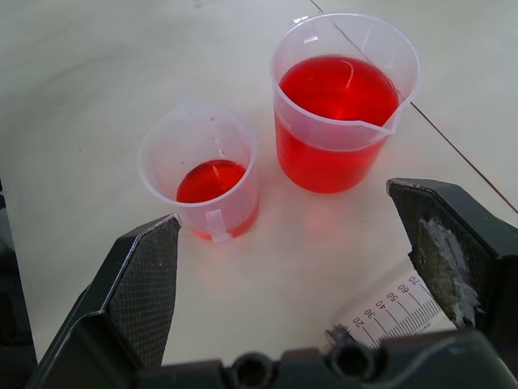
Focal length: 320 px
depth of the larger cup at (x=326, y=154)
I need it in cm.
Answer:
21 cm
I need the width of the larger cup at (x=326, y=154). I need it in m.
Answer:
0.09 m
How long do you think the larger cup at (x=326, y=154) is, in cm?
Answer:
14 cm
